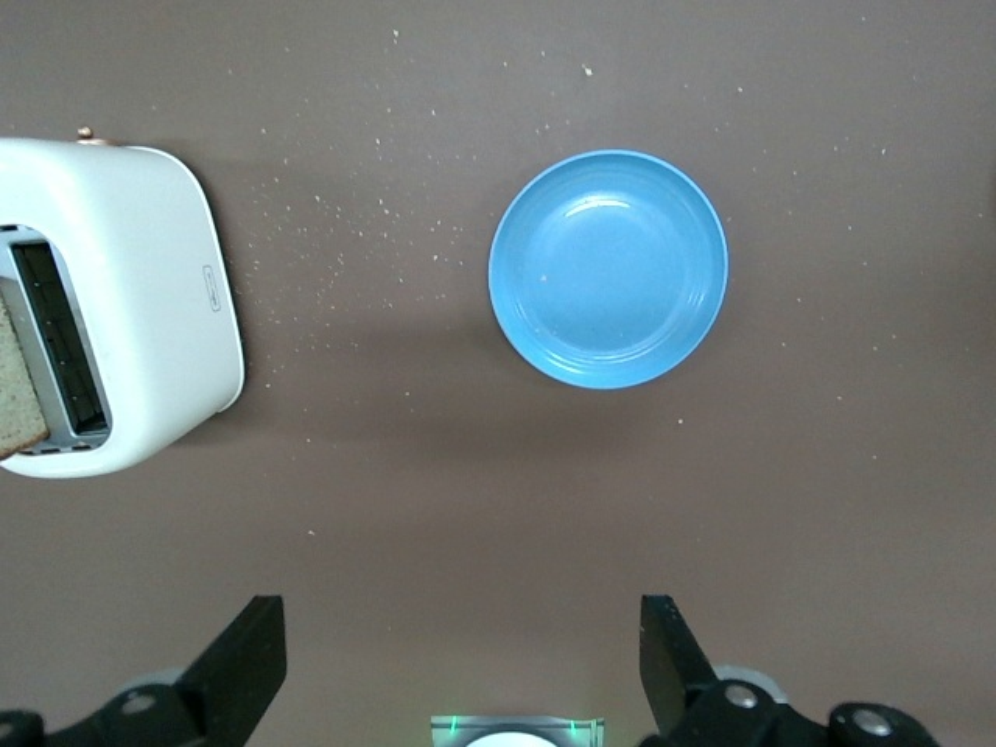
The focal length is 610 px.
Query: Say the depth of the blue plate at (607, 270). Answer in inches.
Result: Somewhere near 20.3 in.
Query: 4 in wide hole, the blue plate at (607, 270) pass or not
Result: No.
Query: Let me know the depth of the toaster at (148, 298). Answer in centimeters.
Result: 40.8 cm.
